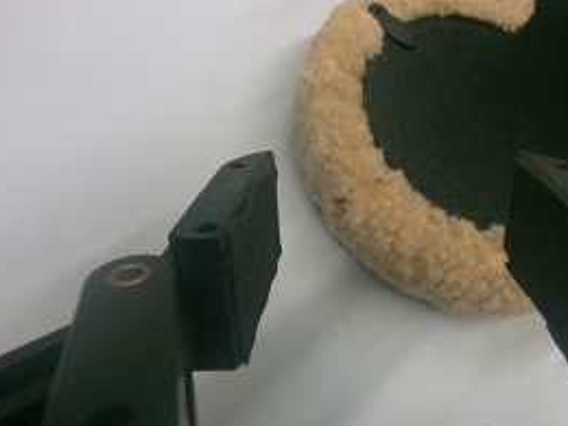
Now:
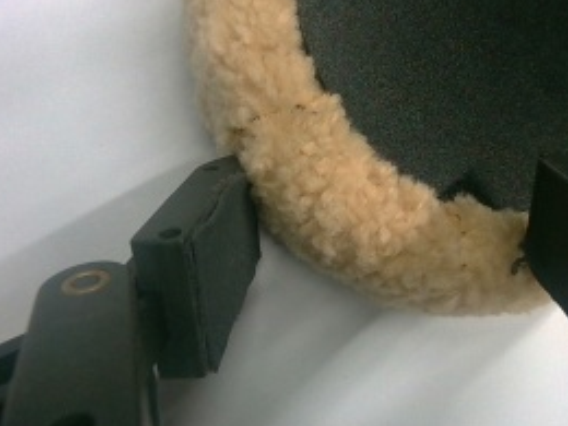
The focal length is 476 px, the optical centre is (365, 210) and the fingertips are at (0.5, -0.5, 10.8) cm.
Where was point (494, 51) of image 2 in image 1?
[505, 125]
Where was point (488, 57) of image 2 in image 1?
[500, 131]
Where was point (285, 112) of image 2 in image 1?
[370, 184]
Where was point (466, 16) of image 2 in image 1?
[480, 105]
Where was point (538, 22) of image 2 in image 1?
[536, 101]
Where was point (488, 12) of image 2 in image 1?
[496, 100]
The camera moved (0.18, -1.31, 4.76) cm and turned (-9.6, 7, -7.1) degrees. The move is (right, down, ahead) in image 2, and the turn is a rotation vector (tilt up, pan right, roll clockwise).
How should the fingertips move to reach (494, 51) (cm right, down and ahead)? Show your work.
Same point in image 1: (505, 125)
Lens distortion: small
Without the rotation = (505, 125) rotated by (9.6, -7, 7.1) degrees = (463, 58)
Disparity in x = 463 − 494 = -31 px
Pixels from centre = 463 − 365 = 98 px
Depth = (focal length × move right − pixels from centre × move ahead) / disparity = (476 × 0.18 − 98 × 4.76) / (-31) = (85.68 − 466.48) / (-31) = -380.8 / (-31) = 12.3 cm
Right of the camera = (x − centre x) × depth / focal length = (494 − 365) × 12.3 / 476 = 3.3 cm
Down from the camera = (y − centre y) × depth / focal length = (51 − 210) × 12.3 / 476 = -4.1 cm
Offset = (right, down, depth) − fingertips = (3.3, -4.1, 12.3) − (0.5, -0.5, 10.8) = (2.8, -3.6, 1.5) cm
If I closed now, would that point be between the fingertips? no
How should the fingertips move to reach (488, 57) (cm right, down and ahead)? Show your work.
Same point in image 1: (500, 131)
Lens distortion: small
Without the rotation = (500, 131) rotated by (9.6, -7, 7.1) degrees = (457, 64)
Disparity in x = 457 − 488 = -31 px
Pixels from centre = 457 − 365 = 92 px
Depth = (focal length × move right − pixels from centre × move ahead) / disparity = (476 × 0.18 − 92 × 4.76) / (-31) = (85.68 − 437.92) / (-31) = -352.24 / (-31) = 11.4 cm
Right of the camera = (x − centre x) × depth / focal length = (488 − 365) × 11.4 / 476 = 2.9 cm
Down from the camera = (y − centre y) × depth / focal length = (57 − 210) × 11.4 / 476 = -3.7 cm
Offset = (right, down, depth) − fingertips = (2.9, -3.7, 11.4) − (0.5, -0.5, 10.8) = (2.4, -3.2, 0.6) cm
If I closed now, would that point be between the fingertips? no
